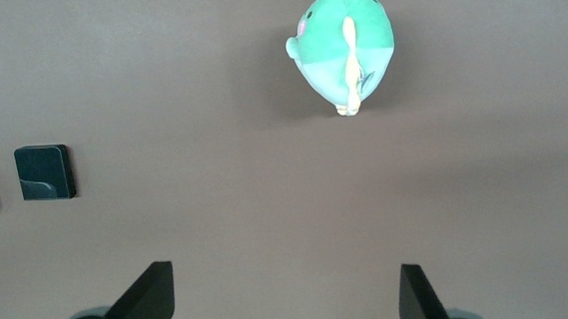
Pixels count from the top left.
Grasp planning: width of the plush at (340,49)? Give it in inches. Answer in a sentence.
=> The width of the plush at (340,49) is 4.4 in.
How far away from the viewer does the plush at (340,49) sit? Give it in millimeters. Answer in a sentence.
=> The estimated depth of the plush at (340,49) from the camera is 382 mm.
